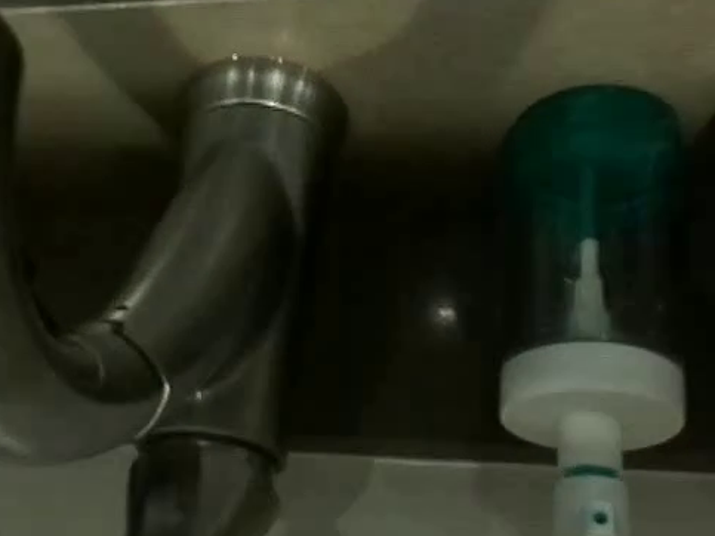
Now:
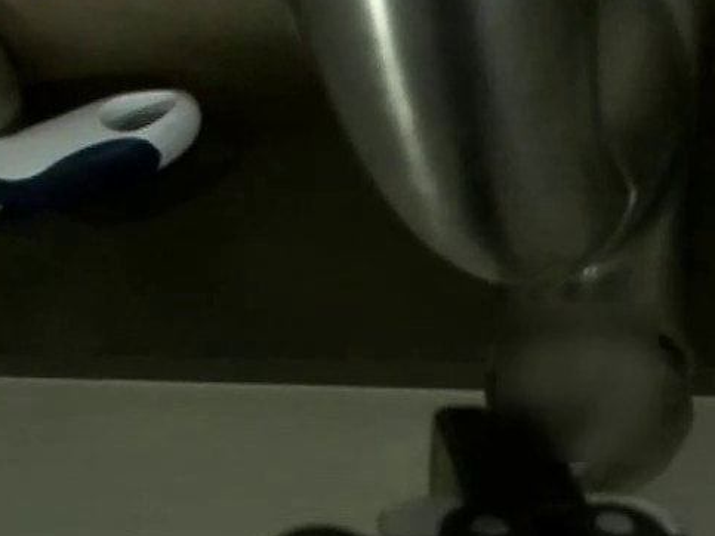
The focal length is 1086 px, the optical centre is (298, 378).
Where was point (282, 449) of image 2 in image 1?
[10, 494]
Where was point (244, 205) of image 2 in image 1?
out of view
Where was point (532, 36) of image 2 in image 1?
out of view
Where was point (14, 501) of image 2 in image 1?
out of view
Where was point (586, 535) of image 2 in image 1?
on the gripper
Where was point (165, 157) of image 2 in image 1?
out of view
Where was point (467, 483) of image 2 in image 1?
on the gripper
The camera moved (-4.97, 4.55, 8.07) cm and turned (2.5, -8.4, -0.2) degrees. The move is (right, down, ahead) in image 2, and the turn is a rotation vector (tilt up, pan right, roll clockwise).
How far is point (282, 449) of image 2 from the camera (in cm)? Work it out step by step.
Same point in image 1: (10, 494)
Lens distortion: small
Without the rotation = (10, 494) rotated by (-2.5, 8.4, 0.2) degrees = (174, 538)
Parallax in x = 174 - 282 = -108 px
Pixels from centre = 174 - 298 = -124 px
Depth = (focal length · move right - pixels from centre · move ahead) / parallax = (1086 · (-4.97) - (-124) · 8.07) / (-108) = (-5397.42 - (-1000.68)) / (-108) = -4396.74 / (-108) = 40.7 cm
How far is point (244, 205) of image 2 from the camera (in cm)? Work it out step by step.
Same point in image 1: out of view, so can't triangulate
Depth by eye ≈ 43.7 cm
